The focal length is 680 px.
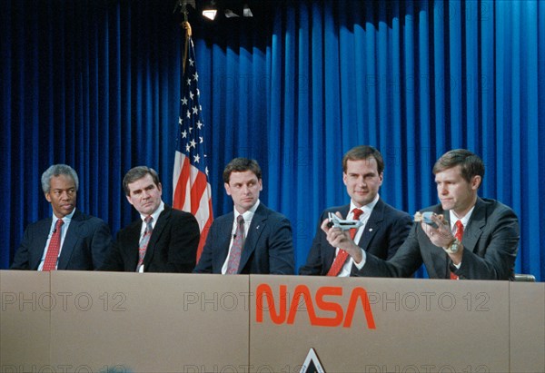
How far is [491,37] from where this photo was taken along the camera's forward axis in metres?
5.29

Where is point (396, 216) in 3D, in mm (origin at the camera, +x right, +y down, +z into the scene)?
(616, 149, 3391)

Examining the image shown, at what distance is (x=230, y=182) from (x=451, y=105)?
7.79 ft

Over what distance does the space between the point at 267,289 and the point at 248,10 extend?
4153mm

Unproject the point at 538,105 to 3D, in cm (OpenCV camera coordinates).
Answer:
(198, -60, 510)

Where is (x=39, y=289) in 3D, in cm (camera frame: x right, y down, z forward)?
(-91, 40, 267)

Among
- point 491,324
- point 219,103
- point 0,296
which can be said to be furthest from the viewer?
point 219,103

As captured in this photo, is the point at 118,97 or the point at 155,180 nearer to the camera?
the point at 155,180

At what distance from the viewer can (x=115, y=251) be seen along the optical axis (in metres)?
3.92

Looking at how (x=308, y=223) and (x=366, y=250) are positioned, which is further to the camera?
(x=308, y=223)

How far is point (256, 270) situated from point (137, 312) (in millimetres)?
1113

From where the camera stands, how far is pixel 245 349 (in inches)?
95.6

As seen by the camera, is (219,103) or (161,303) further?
(219,103)

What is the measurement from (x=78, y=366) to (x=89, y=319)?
0.60 feet

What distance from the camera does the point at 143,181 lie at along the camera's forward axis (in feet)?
12.9

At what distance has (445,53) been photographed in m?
5.56

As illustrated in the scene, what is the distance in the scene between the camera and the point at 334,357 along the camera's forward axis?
232 centimetres

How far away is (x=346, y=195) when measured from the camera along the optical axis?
589cm

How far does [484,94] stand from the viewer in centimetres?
529

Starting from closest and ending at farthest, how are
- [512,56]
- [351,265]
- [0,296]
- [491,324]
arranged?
[491,324], [0,296], [351,265], [512,56]

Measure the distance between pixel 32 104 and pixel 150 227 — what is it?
2.01m

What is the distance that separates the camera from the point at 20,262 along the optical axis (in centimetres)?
407

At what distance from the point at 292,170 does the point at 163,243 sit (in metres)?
2.50
